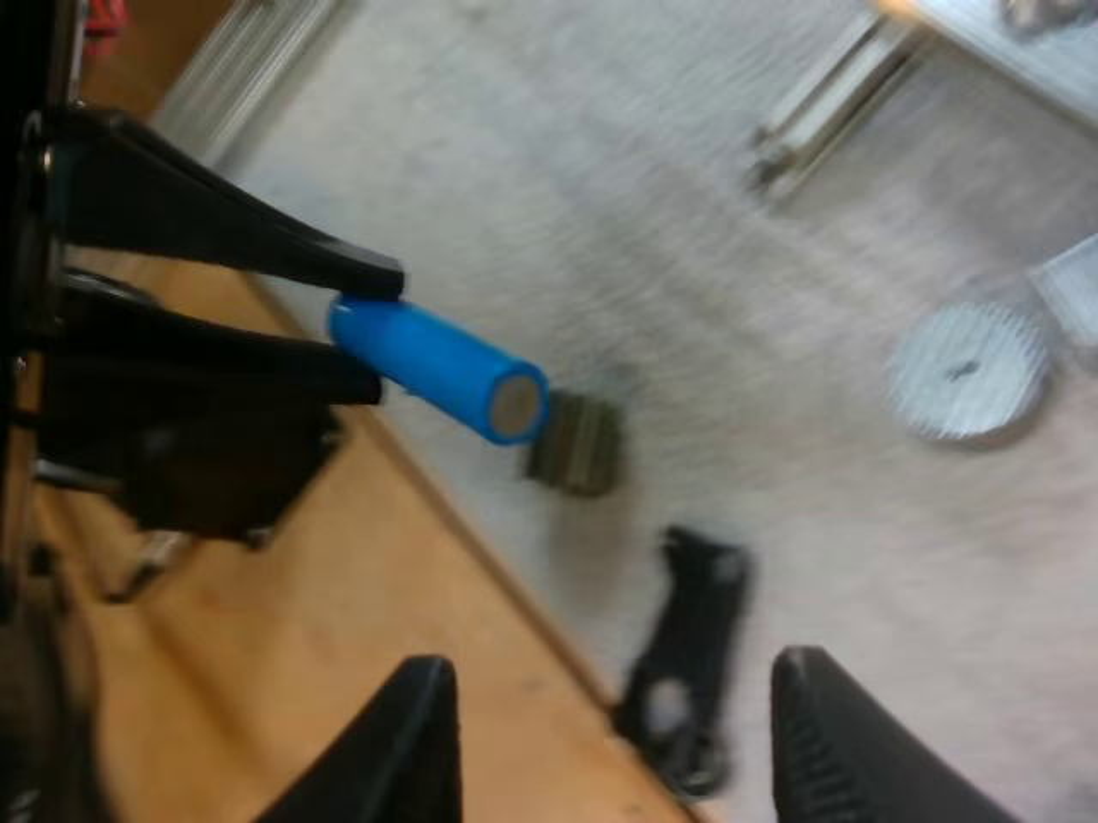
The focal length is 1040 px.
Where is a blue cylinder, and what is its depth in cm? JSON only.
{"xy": [493, 393], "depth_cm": 20.8}
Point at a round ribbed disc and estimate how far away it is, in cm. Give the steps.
Position in the image: (973, 367)
Endpoints: (970, 304), (970, 441)
Size in the image = 441 − 304 = 137 px
Physical size ≈ 5.1 cm
Distance from the camera = focal length × physical size ÷ size in the image = 1040 × 5.1 ÷ 137 = 38.7 cm
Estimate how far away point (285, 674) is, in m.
0.549
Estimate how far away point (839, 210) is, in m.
0.448
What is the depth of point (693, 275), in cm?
47.7
